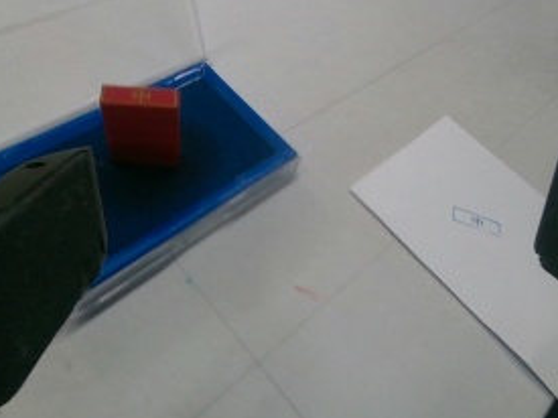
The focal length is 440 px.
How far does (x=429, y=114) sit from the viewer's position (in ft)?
0.98

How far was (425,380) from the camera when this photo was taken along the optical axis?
0.20m

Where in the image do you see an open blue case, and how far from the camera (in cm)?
[240,153], 23.5 cm

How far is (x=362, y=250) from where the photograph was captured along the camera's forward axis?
0.23m

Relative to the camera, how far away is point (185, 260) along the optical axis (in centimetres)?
21.5

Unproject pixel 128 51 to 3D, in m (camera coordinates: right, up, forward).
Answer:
(-0.083, 0.087, 0.245)

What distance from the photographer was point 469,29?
1.183 ft

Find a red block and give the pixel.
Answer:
(141, 122)

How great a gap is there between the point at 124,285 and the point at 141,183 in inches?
1.92

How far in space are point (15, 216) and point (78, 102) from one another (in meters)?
0.21

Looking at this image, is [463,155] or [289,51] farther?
[289,51]

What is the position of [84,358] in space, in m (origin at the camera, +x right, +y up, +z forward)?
(-0.081, -0.062, 0.185)

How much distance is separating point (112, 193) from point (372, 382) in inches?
5.87

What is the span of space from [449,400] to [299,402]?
0.07 metres

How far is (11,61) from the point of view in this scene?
21.0cm

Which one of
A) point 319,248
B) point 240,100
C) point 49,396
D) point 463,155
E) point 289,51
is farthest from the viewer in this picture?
point 289,51

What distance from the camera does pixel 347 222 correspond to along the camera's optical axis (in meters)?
0.24

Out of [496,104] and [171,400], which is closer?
[171,400]

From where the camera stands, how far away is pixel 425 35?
0.34 m
